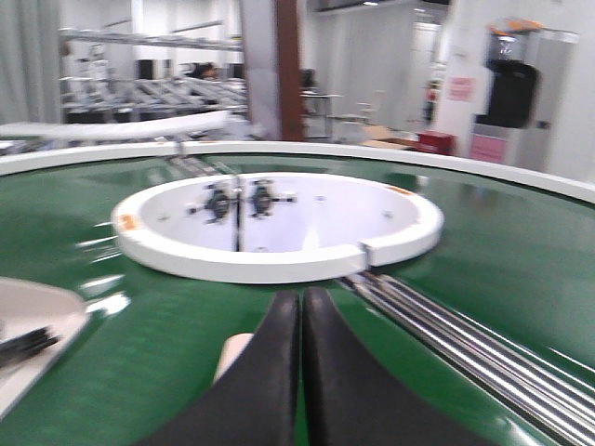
> How far from the camera would you say point [203, 302] is?
Around 61.6 centimetres.
> Can you measure point [137, 206] to point [287, 201]?
Around 42.5 centimetres.
> Point [27, 272]: more than 100 centimetres from the lens or not? Return a boolean.
False
> depth from camera for point [287, 201]
Around 120.2 centimetres.
